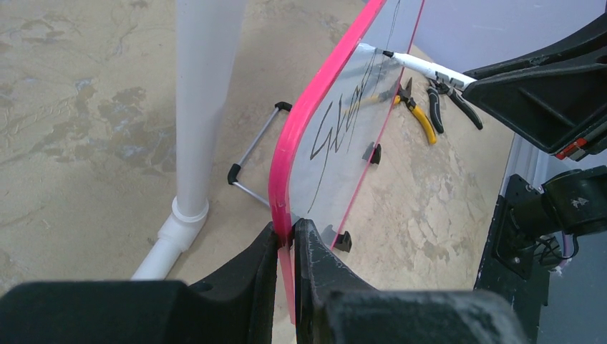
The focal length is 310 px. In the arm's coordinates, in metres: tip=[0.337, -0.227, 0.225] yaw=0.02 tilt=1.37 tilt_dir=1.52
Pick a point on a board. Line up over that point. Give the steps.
Board: pixel (306, 153)
Spot straight below the gripper: (291, 225)
Gap right in the image ≈ -0.007 m (measured parallel to the ground, though from here the point appears right of the landing spot)
Gap up in the image ≈ 0.014 m
Image right, in the arm's axes = (cos(yaw), sin(yaw)) = (cos(0.02), sin(0.02)) = (1.000, 0.020)
Image up, in the arm's axes = (-sin(yaw), cos(yaw)) = (-0.020, 1.000)
Move = gap right × image right + gap up × image up = -0.007 × (1.000, 0.020) + 0.014 × (-0.020, 1.000) = (-0.007, 0.014) m
New position = tip + move = (0.337, -0.227) + (-0.007, 0.014) = (0.330, -0.213) m
Length of the move = √((-0.007)² + 0.014²) = 0.016 m
Lined up already (within 0.02 m)? 0.016 < 0.02, so yes
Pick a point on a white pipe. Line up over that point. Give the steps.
White pipe: pixel (209, 18)
Spot straight below the gripper: (291, 225)
Gap right in the image ≈ -0.051 m
Gap up in the image ≈ 0.061 m
Image right, in the arm's axes = (cos(yaw), sin(yaw)) = (cos(0.02), sin(0.02)) = (1.000, 0.020)
Image up, in the arm's axes = (-sin(yaw), cos(yaw)) = (-0.020, 1.000)
Move = gap right × image right + gap up × image up = -0.051 × (1.000, 0.020) + 0.061 × (-0.020, 1.000) = (-0.052, 0.060) m
New position = tip + move = (0.337, -0.227) + (-0.052, 0.060) = (0.285, -0.167) m
Length of the move = √((-0.052)² + 0.060²) = 0.079 m
Lined up already (within 0.02 m)? 0.079 ≥ 0.02, so no
